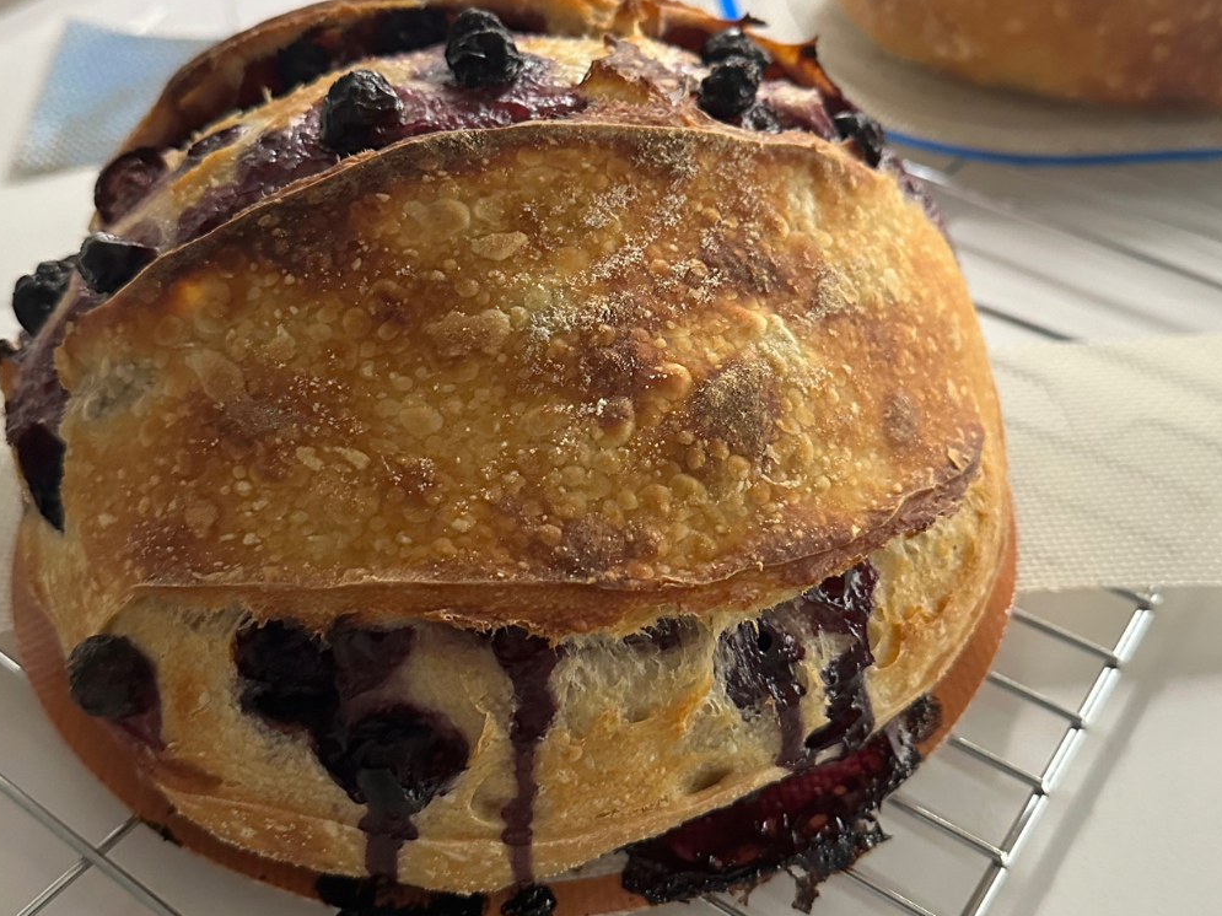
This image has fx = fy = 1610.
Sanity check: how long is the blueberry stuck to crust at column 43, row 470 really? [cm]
2.4

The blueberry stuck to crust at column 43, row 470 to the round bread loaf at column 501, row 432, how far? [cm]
11.2

